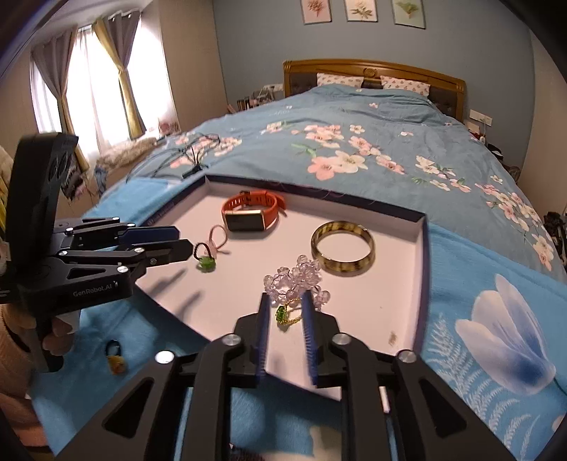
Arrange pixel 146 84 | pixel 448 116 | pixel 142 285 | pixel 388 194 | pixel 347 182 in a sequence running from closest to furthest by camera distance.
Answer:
pixel 142 285 → pixel 388 194 → pixel 347 182 → pixel 448 116 → pixel 146 84

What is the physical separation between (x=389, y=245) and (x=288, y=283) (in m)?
0.110

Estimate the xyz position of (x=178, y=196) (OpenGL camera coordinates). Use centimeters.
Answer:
(-14.5, 6.7, -26.9)

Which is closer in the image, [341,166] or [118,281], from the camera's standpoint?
[118,281]

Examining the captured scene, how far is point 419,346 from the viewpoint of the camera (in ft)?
0.343

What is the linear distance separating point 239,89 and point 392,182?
267.9cm

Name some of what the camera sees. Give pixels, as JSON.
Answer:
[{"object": "gold ring", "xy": [285, 314]}]

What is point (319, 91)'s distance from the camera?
4.873 ft

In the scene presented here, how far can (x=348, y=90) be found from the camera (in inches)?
55.18

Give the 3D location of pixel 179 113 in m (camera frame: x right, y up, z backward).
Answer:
(-1.180, 1.478, -1.902)

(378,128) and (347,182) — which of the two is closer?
(347,182)

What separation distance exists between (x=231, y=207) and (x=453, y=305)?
0.260m

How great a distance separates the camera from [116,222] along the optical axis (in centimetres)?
15.7

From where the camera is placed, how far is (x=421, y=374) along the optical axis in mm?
53

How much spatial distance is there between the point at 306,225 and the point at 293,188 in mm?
48

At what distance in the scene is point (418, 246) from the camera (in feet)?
0.617

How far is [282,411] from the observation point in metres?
0.111

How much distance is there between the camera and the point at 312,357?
0.073 m
